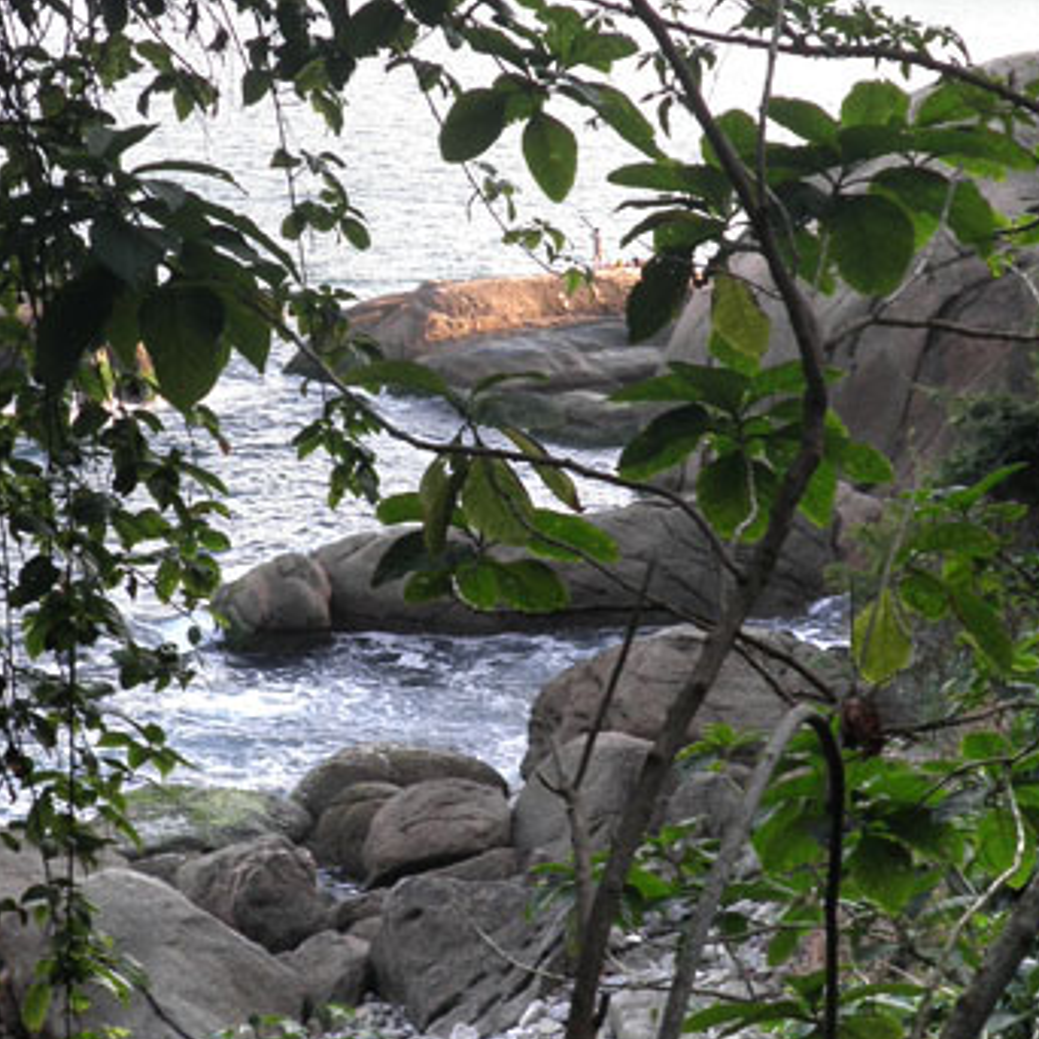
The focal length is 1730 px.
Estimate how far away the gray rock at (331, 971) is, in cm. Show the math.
Edge pixels: (280, 961), (370, 961)
Actual size: about 34.2 cm
Size in pixels = 370 - 280 = 90 px
Depth = focal length * actual size / size in pixels = 1730 * 34.2 / 90 = 657.4 cm
